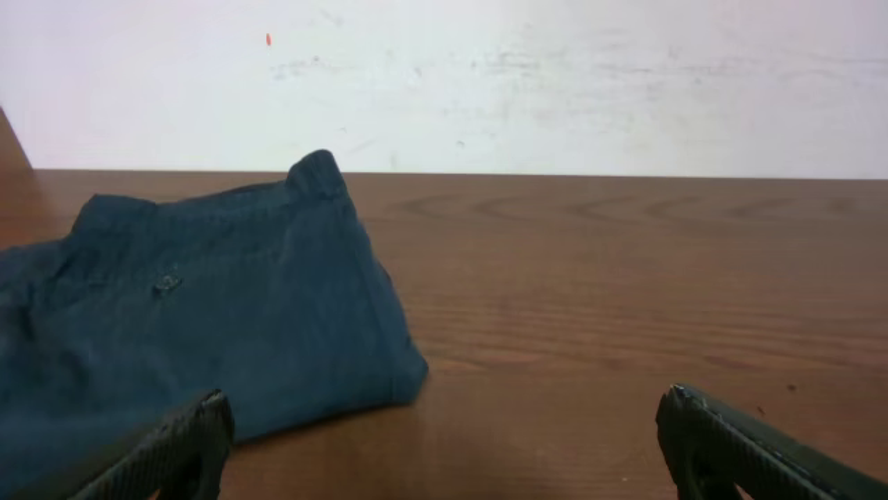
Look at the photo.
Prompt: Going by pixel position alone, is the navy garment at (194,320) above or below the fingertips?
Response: The navy garment at (194,320) appears above the fingertips in the frame.

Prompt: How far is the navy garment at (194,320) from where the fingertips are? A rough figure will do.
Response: The navy garment at (194,320) is 22 centimetres away.

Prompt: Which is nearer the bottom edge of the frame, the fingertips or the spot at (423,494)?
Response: The spot at (423,494) is nearer the bottom of the frame than the fingertips.

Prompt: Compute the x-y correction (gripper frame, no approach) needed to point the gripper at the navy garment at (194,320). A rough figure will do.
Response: Go 15 centimetres to the left and 8 centimetres down.

